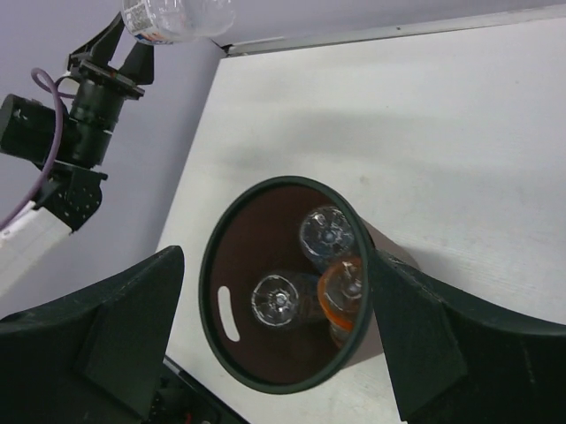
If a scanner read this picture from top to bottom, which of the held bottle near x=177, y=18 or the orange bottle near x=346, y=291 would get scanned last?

the orange bottle

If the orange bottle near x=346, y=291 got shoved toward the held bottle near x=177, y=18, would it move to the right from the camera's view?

no

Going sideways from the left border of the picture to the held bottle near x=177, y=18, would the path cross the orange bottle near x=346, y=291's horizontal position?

no

